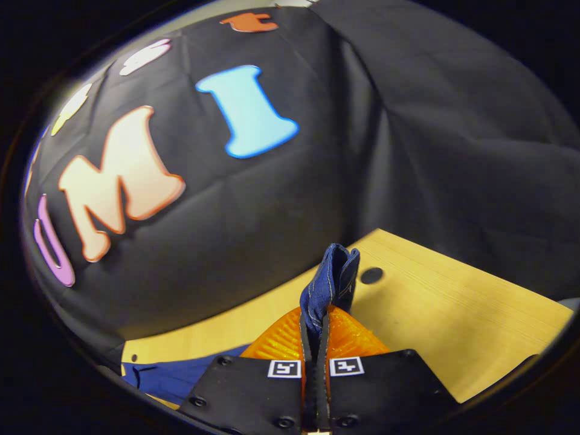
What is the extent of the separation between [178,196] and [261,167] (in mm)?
212

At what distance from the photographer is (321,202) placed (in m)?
0.504

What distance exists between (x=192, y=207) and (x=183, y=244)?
0.104 m

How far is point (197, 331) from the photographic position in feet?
1.540

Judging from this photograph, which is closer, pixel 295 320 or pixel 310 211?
pixel 295 320

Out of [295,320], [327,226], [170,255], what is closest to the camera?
[295,320]

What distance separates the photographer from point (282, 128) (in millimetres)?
429

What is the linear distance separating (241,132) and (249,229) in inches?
10.25

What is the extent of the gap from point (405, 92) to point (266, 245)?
2.244ft

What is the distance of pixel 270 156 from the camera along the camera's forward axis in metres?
0.440

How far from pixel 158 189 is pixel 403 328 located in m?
0.608

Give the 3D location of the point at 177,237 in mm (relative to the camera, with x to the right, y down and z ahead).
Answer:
(-272, 50, 405)

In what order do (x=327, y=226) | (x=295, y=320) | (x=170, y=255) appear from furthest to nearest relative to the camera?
1. (x=327, y=226)
2. (x=170, y=255)
3. (x=295, y=320)

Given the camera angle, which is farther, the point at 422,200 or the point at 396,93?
the point at 422,200

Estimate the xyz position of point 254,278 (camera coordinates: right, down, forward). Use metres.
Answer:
(-0.100, 0.188, 0.500)

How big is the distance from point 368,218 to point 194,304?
0.613m

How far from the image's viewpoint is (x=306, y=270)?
559 mm

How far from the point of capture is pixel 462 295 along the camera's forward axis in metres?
0.237

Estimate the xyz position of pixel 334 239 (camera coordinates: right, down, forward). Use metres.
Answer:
(0.130, 0.074, 0.554)

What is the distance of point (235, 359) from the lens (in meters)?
0.059

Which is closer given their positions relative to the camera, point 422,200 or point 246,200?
point 246,200

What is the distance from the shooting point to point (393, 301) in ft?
1.043

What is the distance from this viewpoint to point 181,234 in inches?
16.07
